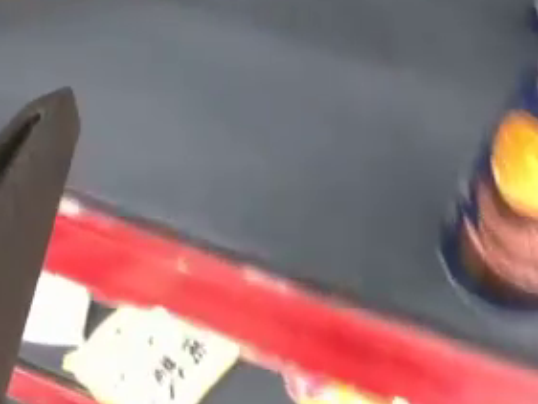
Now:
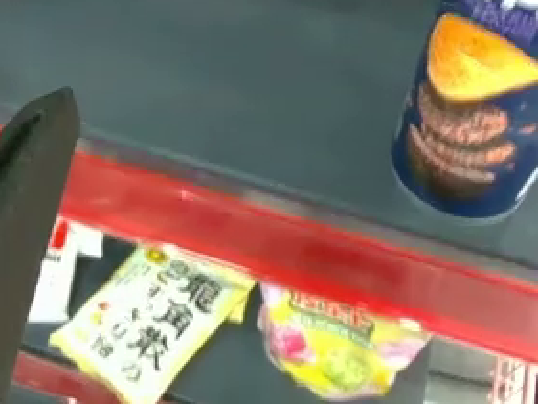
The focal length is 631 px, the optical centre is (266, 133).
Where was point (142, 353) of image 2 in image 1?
[157, 381]
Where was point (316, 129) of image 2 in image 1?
[355, 205]
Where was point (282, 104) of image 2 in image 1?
[318, 174]
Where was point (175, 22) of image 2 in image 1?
[204, 70]
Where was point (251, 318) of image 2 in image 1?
hidden
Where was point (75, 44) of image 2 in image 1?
[95, 94]
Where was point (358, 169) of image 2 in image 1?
[400, 257]
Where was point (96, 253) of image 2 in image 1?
hidden
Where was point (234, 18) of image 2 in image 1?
[268, 68]
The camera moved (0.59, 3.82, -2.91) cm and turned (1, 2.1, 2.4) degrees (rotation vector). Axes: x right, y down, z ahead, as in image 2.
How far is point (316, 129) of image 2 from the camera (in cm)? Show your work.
Match in image 1: (355, 205)
Lens distortion: small
With the camera's turn undone = (355, 205) rotated by (-1, -2.1, -2.4) degrees = (335, 213)
Parallax in y = 213 - 129 = 84 px
Pixels from centre = 213 - 133 = 80 px
Depth = (focal length * move down - pixels from centre * move ahead) / parallax = (631 * 3.82 - 80 * (-2.91)) / 84 = (2410.42 - (-232.8)) / 84 = 2643.22 / 84 = 31.5 cm
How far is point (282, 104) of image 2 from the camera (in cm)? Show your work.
Match in image 1: (318, 174)
Lens distortion: small
With the camera's turn undone = (318, 174) rotated by (-1, -2.1, -2.4) degrees = (297, 183)
Parallax in y = 183 - 104 = 79 px
Pixels from centre = 183 - 133 = 50 px
Depth = (focal length * move down - pixels from centre * move ahead) / parallax = (631 * 3.82 - 50 * (-2.91)) / 79 = (2410.42 - (-145.5)) / 79 = 2555.92 / 79 = 32.4 cm
